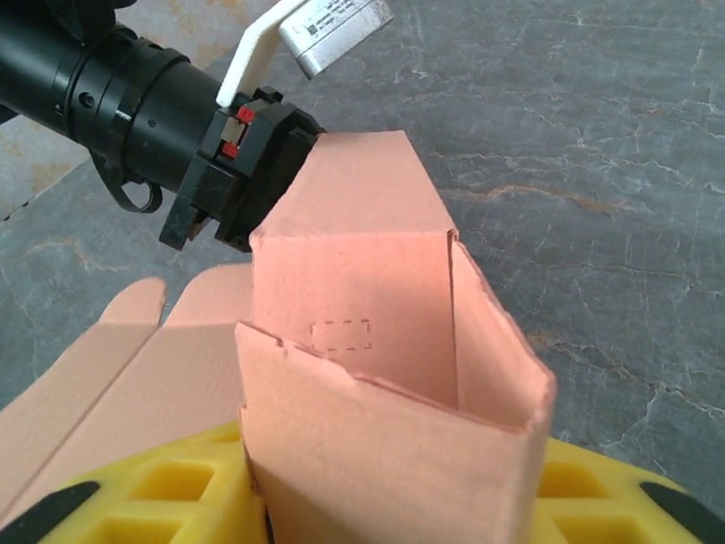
Camera-to-surface at x=705, y=264 range? Tell me briefly. -> Looks like 23.9 centimeters.
Would the surface at x=535, y=251 be farther from the viewpoint than the surface at x=272, y=74? Yes or no? -> No
Depth to the surface at x=352, y=17, please. Answer in a sentence. -> I'd estimate 17.0 centimeters.
